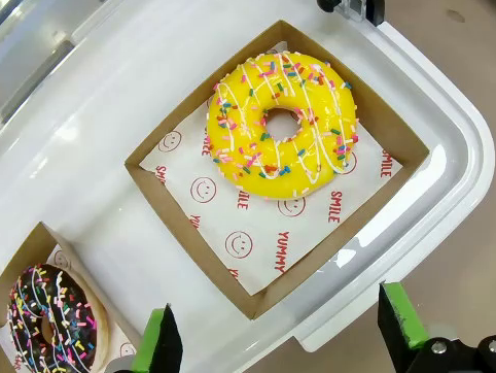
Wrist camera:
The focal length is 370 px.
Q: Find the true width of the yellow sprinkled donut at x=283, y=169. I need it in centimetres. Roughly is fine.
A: 9 cm.
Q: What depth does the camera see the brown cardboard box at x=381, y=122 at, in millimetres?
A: 223 mm.
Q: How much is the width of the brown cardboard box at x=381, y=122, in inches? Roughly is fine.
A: 6 in.
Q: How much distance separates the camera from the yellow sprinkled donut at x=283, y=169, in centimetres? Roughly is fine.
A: 21 cm.
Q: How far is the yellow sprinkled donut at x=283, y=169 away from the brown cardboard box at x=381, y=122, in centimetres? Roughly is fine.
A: 7 cm.
